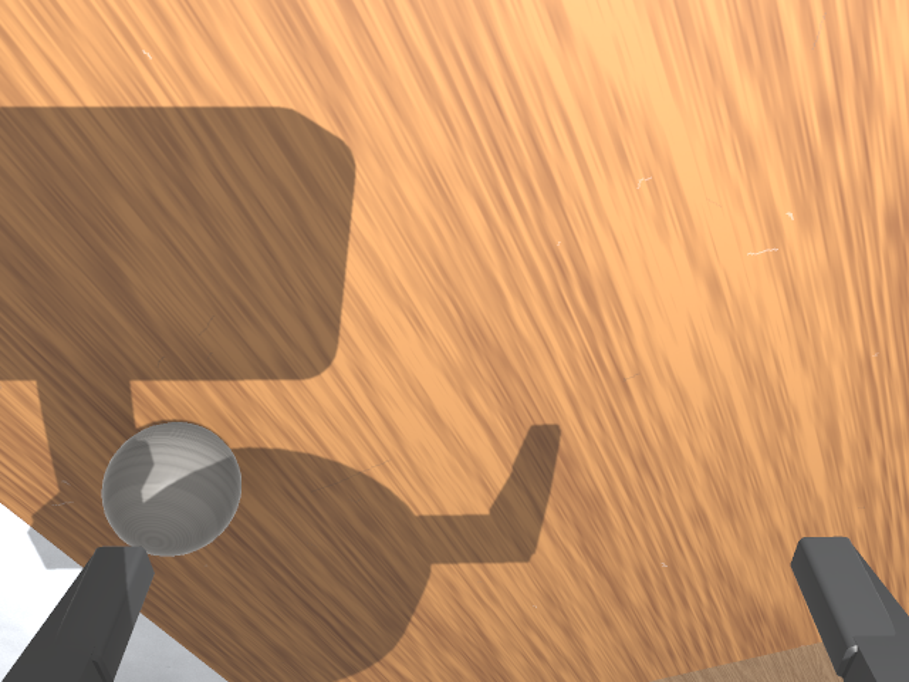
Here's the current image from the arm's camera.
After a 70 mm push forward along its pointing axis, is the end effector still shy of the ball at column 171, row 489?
Yes
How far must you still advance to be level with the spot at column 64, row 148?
The spot at column 64, row 148: 118 mm.
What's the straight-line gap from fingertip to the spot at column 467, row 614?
Something like 239 mm.
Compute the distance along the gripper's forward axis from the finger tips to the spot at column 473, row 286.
Still 122 mm.
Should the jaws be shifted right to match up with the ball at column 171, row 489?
No
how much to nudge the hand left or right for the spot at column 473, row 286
Looks like 3 mm right.
